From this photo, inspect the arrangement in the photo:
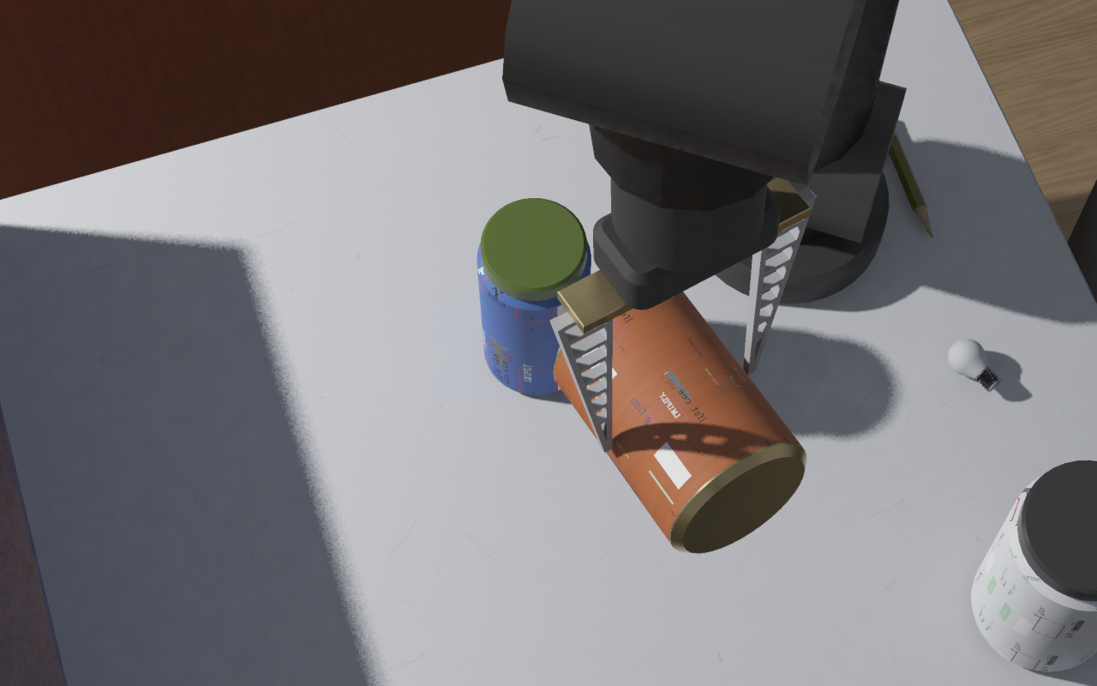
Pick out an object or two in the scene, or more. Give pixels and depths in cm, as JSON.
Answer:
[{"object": "pencil", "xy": [909, 183], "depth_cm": 142.1}, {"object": "bulb", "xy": [972, 363], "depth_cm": 135.2}]

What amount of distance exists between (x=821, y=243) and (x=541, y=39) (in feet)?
2.29

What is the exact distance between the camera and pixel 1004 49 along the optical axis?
2466 mm

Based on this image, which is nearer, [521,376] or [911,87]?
[521,376]

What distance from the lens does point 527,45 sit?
705mm

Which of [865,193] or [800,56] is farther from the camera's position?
[865,193]

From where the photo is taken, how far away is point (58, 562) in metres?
1.32

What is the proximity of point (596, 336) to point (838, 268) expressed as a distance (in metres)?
0.52

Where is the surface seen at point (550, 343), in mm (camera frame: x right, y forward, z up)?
(1, 1292, 0)

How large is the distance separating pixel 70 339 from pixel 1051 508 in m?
0.64

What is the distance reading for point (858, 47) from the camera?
1.15 metres

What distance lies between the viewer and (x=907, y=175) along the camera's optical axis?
4.669 ft

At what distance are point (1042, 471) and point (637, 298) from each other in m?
0.59

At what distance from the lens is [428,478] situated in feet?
4.41

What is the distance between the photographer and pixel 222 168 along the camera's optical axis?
1.44 meters

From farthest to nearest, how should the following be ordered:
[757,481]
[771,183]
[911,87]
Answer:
1. [911,87]
2. [757,481]
3. [771,183]

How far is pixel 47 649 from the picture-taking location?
1532 mm

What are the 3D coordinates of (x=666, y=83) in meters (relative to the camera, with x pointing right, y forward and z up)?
(0.039, 0.699, 0.086)
